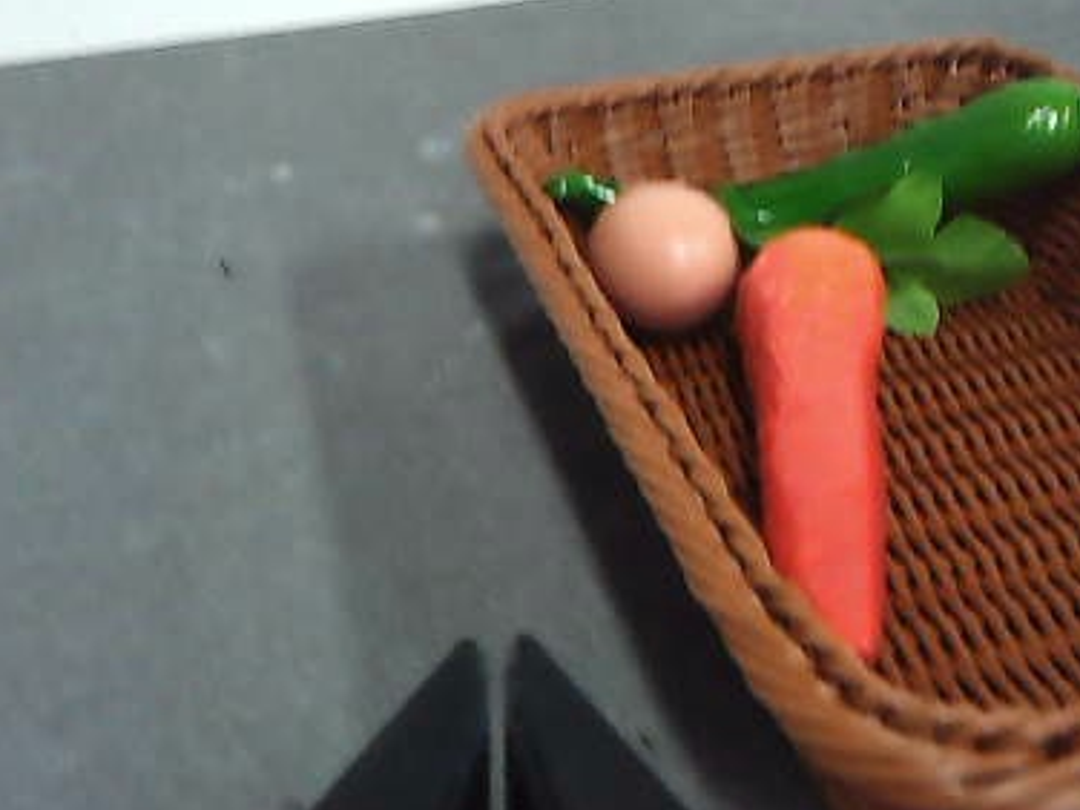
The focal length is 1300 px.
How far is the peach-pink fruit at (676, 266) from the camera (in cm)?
38.4
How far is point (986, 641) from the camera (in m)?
0.281
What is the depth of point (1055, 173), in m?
0.387
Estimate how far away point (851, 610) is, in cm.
25.7
